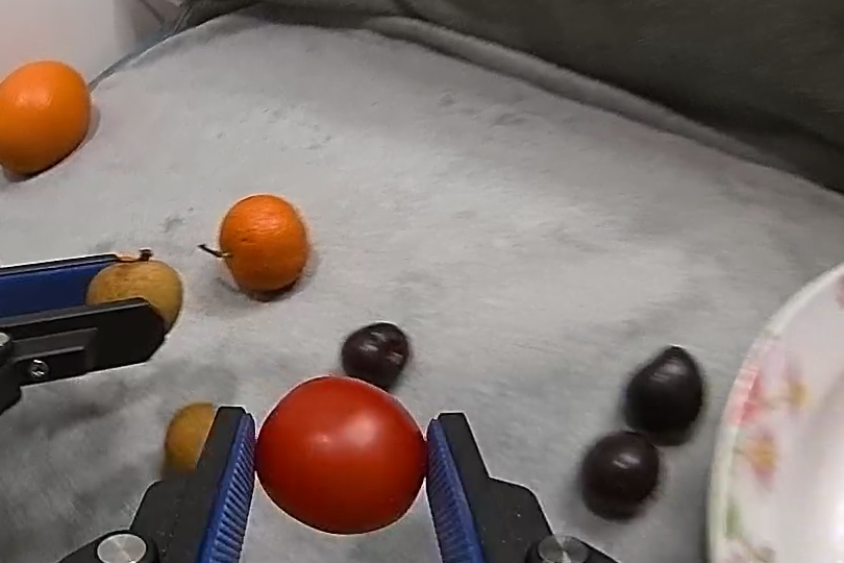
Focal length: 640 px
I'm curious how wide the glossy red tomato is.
The width of the glossy red tomato is 3.2 centimetres.
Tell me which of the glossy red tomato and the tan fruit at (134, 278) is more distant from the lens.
Seen from the camera, of the glossy red tomato and the tan fruit at (134, 278) the further one is the tan fruit.
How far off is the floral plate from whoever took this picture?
The scene depth at the floral plate is 13.0 centimetres.
